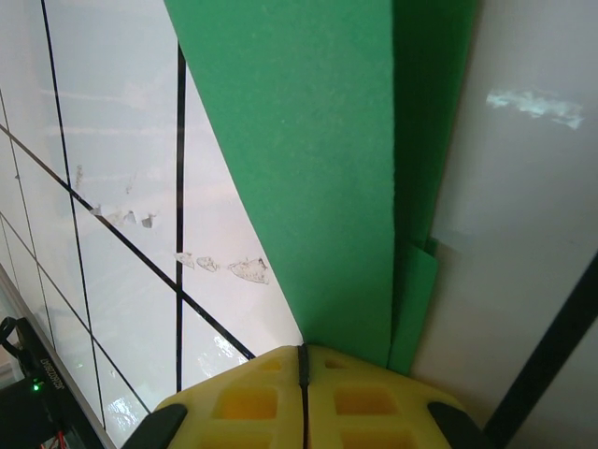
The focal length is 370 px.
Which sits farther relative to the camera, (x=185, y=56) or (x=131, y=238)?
(x=131, y=238)

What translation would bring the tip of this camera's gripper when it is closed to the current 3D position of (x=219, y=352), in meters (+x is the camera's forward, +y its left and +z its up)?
(0.033, 0.029, -0.008)

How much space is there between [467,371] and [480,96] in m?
0.047

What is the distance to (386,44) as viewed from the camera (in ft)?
0.187

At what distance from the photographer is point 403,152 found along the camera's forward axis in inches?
2.41

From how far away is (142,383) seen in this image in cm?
19.1

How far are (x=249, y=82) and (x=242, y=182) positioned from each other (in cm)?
2.3

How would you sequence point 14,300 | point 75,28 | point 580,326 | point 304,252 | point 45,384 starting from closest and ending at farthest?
point 580,326 → point 304,252 → point 75,28 → point 45,384 → point 14,300

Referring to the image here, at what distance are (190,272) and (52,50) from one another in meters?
0.116

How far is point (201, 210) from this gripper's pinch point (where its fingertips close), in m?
0.053

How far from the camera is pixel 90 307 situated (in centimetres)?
22.0

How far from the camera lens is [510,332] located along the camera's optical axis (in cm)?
5.9

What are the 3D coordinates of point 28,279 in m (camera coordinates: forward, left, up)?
(0.337, 0.249, -0.047)

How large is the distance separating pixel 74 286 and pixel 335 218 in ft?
0.725

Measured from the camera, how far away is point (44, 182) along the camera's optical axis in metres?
0.216

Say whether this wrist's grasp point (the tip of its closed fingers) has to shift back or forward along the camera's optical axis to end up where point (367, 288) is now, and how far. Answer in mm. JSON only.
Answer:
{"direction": "back", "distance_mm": 19}

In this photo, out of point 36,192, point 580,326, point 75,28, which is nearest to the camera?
point 580,326

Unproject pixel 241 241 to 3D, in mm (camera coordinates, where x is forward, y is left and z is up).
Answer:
(101, 16, -4)

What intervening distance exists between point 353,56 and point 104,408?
30.4 centimetres

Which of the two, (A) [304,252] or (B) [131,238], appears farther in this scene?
(B) [131,238]

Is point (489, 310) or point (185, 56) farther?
point (185, 56)

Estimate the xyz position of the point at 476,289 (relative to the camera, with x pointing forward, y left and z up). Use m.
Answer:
(0.061, -0.029, -0.010)

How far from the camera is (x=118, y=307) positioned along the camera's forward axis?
0.185m

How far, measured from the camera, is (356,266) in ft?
0.244

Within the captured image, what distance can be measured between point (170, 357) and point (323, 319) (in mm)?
100

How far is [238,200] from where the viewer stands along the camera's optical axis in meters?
0.097

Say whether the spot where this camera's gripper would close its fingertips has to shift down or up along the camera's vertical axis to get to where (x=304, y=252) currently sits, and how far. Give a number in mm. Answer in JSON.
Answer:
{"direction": "up", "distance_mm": 29}
